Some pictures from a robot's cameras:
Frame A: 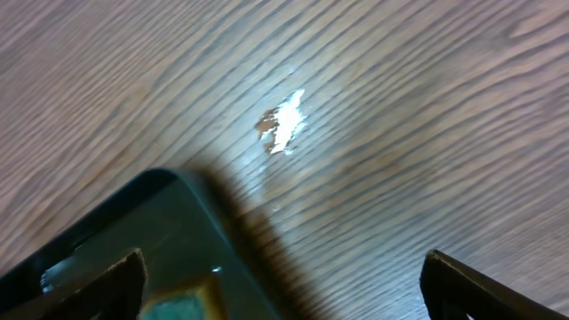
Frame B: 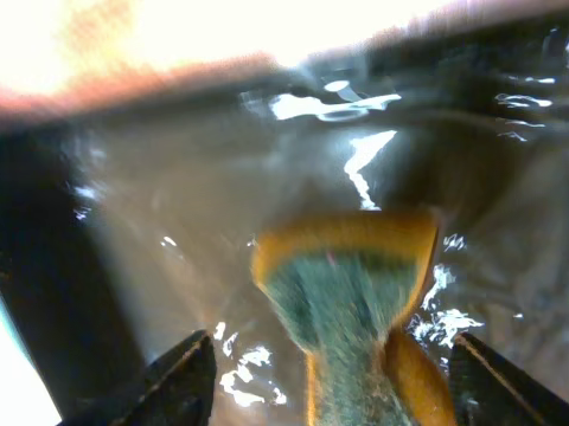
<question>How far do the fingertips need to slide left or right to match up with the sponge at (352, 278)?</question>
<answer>right: 6 millimetres</answer>
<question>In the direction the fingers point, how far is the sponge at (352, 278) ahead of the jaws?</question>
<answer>around 15 millimetres</answer>
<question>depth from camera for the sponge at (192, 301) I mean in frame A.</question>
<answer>around 191 millimetres</answer>
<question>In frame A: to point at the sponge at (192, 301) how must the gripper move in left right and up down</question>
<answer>left: 60 millimetres, then down: 95 millimetres</answer>
